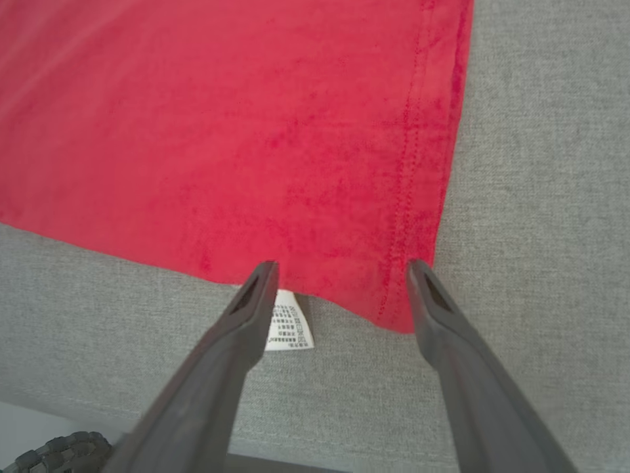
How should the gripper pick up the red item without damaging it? Pinch the cloth gently near its stitched corner and lift it slowly.
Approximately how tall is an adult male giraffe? About five and a half metres
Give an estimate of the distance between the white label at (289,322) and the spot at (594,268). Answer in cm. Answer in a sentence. The distance from the white label at (289,322) to the spot at (594,268) is 11.8 centimetres.
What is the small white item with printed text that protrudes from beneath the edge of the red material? A fabric care label
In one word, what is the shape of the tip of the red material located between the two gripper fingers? Pointed
